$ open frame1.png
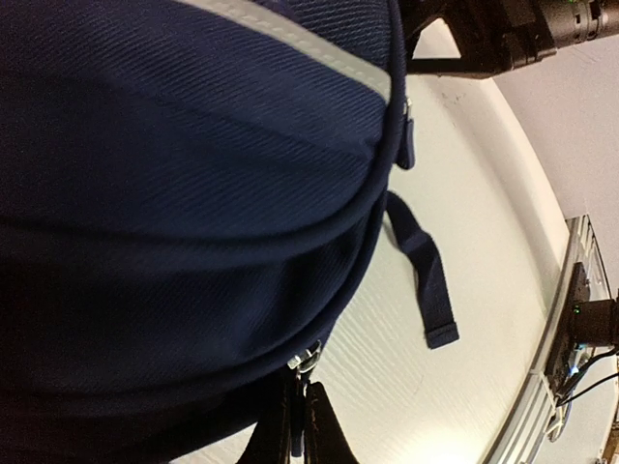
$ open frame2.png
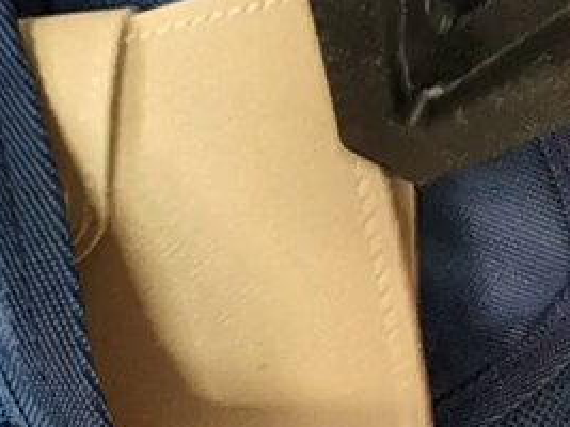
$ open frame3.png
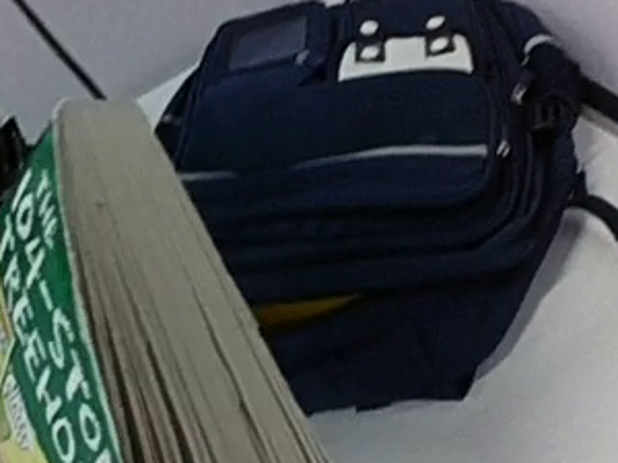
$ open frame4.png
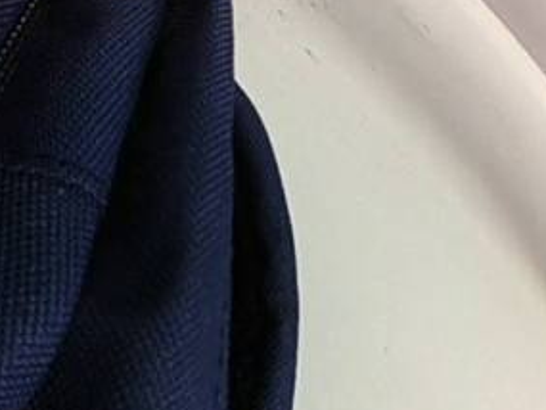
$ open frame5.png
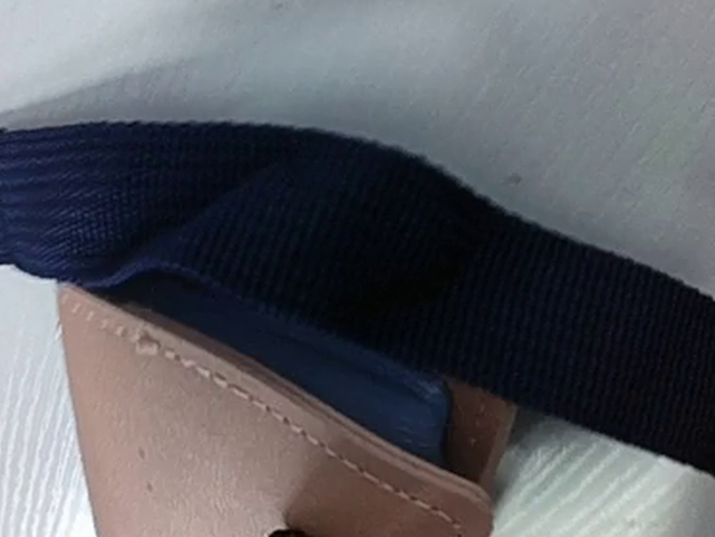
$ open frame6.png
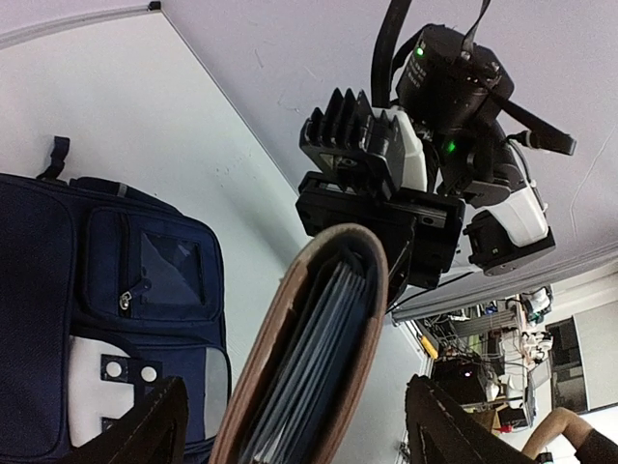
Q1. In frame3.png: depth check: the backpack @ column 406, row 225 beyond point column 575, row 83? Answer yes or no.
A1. no

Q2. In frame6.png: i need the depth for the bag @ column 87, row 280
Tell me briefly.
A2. The bag @ column 87, row 280 sits about 25.7 cm away.

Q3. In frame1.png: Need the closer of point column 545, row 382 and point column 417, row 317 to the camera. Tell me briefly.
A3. Point column 417, row 317 is nearer.

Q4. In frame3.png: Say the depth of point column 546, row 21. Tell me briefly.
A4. About 67.7 cm from the camera.

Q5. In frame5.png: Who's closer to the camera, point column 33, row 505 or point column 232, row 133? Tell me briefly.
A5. Point column 232, row 133 is nearer the lens.

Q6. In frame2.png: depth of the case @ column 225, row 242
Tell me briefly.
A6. The camera is 11.3 cm from the case @ column 225, row 242.

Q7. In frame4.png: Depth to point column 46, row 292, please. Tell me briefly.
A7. Estimated at 9.9 cm.

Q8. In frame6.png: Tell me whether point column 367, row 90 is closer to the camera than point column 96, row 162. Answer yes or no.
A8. no

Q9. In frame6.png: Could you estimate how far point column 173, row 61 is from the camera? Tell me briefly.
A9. That's 61.0 cm.

